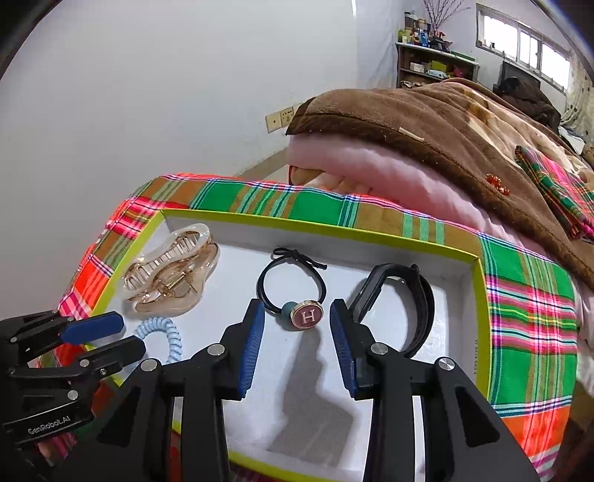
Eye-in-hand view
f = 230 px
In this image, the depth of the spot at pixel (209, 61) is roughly 59.5 centimetres.
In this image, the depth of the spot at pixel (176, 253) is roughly 15.6 centimetres.
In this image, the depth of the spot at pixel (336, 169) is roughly 33.9 centimetres.
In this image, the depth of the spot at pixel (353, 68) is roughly 111.6 centimetres.
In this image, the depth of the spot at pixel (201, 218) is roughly 18.8 centimetres.
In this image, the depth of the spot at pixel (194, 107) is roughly 68.1 centimetres.
